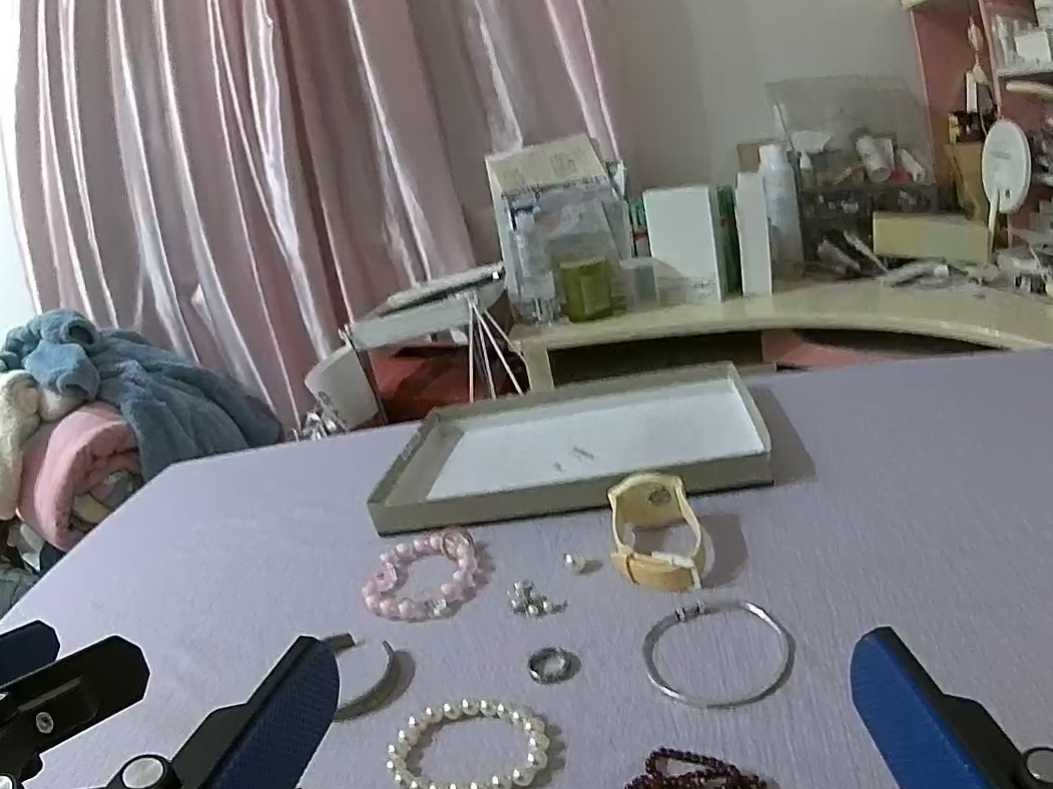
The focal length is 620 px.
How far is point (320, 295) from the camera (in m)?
1.19
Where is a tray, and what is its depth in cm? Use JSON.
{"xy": [538, 455], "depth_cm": 52.5}
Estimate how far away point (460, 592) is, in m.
0.36
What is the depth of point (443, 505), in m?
0.43
